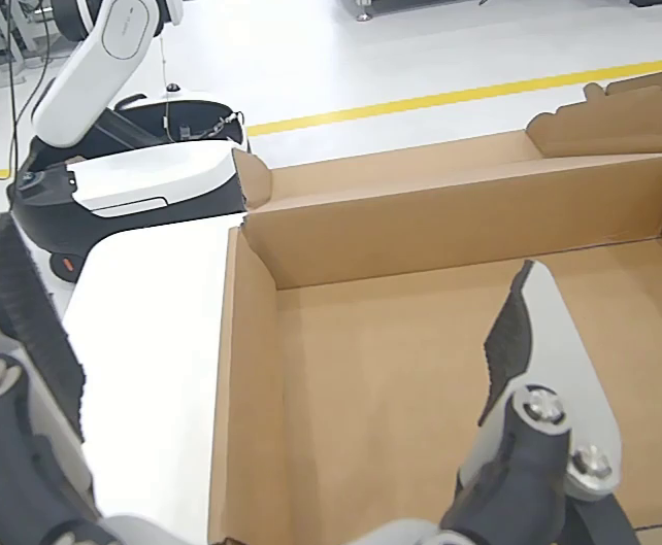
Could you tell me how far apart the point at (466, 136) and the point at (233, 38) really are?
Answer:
1.61 m
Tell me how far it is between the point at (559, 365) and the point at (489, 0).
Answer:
3.10 m
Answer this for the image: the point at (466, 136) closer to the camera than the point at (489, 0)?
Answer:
yes
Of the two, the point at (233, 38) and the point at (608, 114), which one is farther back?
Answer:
the point at (233, 38)
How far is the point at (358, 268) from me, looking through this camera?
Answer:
0.38 m
